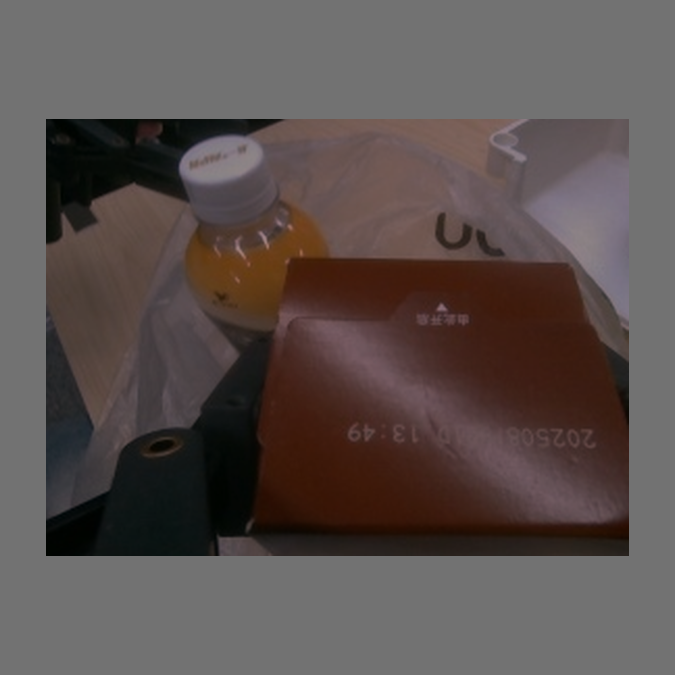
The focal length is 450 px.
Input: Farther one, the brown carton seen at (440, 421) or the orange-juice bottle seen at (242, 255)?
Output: orange-juice bottle
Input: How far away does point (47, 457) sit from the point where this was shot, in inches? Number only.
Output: 14
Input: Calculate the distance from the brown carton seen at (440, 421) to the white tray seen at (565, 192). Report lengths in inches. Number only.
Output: 15
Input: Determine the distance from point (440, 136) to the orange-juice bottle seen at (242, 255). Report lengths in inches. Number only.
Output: 14
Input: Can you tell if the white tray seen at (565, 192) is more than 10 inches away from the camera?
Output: yes
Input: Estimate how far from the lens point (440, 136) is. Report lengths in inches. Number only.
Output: 18
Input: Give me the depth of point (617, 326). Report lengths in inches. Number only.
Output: 8
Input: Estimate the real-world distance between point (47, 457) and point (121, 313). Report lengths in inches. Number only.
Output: 5
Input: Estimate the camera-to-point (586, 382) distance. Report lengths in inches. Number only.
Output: 3
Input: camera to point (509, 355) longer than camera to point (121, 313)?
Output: no
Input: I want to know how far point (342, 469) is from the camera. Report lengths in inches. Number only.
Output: 3
